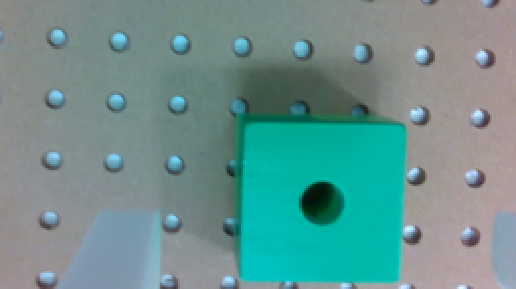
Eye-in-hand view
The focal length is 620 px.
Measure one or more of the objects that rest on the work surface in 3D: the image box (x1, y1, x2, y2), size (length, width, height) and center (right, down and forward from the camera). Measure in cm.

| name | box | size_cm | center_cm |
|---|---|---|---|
| green cube | [235, 115, 407, 283] | [6.1, 6.1, 3.2] | [2.0, 1.7, 25.2] |

